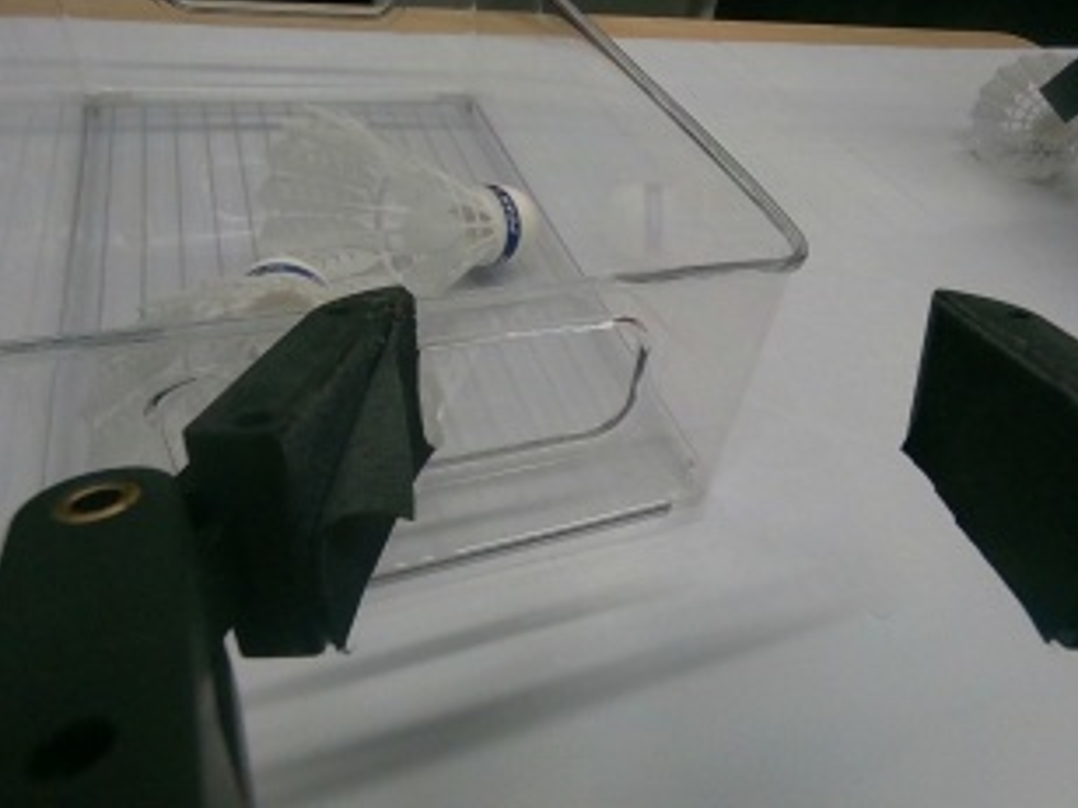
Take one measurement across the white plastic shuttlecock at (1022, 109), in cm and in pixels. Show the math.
True span ≈ 6.4 cm
Opposite edges: (992, 78), (1073, 160)
Span in the image = √((1073 - 992)² + (160 - 78)²) = 115 px
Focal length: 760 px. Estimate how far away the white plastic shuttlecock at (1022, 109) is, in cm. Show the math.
Distance = focal length · true span / span in the image = 760 · 6.4 / 115 = 42.3 cm
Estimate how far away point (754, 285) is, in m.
0.15
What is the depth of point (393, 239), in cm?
21.4
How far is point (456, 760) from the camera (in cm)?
14.4
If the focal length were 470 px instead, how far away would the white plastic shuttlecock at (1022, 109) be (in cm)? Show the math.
Distance = focal length · true span / span in the image = 470 · 6.4 / 115 = 26.2 cm
